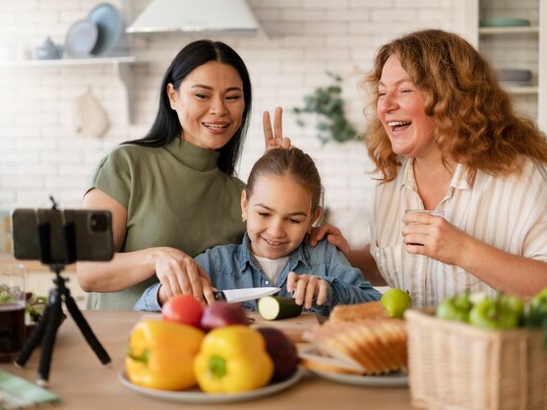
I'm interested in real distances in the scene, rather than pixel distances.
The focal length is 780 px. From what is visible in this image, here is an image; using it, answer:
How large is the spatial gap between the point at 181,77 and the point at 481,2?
2.62 m

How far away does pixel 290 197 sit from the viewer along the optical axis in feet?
7.88

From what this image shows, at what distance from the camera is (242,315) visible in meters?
1.47

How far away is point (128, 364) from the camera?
1.43 m

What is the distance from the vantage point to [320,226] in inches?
103

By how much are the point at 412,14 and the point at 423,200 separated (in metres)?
2.58

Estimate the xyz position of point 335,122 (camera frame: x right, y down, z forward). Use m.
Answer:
(0.39, -0.51, 4.87)

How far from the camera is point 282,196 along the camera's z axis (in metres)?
2.40

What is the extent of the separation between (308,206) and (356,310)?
80 cm

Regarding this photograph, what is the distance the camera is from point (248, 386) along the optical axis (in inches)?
53.0

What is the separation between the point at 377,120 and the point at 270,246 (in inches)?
25.7

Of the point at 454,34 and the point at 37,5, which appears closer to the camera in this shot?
the point at 454,34

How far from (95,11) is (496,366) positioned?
4166 mm

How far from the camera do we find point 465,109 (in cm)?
241

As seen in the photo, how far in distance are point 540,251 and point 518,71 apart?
256cm

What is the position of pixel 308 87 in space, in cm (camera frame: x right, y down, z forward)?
(22, -74, 490)

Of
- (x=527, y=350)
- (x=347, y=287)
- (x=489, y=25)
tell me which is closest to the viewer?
(x=527, y=350)

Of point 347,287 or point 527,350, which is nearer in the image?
point 527,350

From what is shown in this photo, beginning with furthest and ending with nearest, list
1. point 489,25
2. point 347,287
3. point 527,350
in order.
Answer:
1. point 489,25
2. point 347,287
3. point 527,350

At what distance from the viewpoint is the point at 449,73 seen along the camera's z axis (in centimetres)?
242

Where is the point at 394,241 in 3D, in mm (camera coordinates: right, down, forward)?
(400, 121, 2594)

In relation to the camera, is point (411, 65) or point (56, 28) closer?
point (411, 65)

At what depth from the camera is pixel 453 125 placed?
239 centimetres
